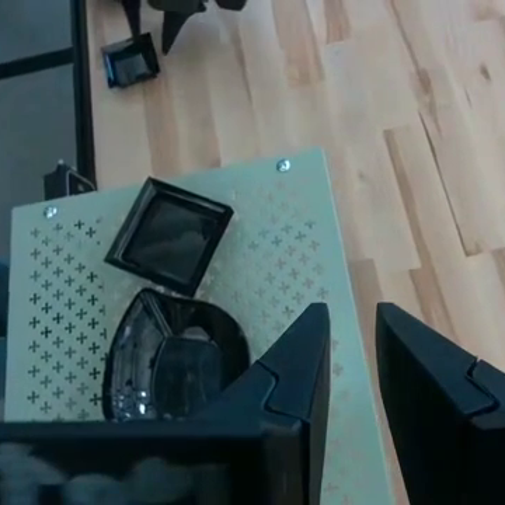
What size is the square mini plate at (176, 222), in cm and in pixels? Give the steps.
True size ~ 6.3 cm
Opposite edges: (148, 280), (189, 192)
Size in pixels = sqrt((189 - 148)**2 + (280 - 192)**2) = 97 px
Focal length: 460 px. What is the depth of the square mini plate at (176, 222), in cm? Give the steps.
Depth = focal length * true size / size in pixels = 460 * 6.3 / 97 = 29.9 cm
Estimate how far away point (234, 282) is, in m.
0.300
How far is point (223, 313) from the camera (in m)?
0.267
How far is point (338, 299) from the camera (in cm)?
29.1
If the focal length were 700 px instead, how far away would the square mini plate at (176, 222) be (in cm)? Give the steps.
Depth = focal length * true size / size in pixels = 700 * 6.3 / 97 = 45.5 cm
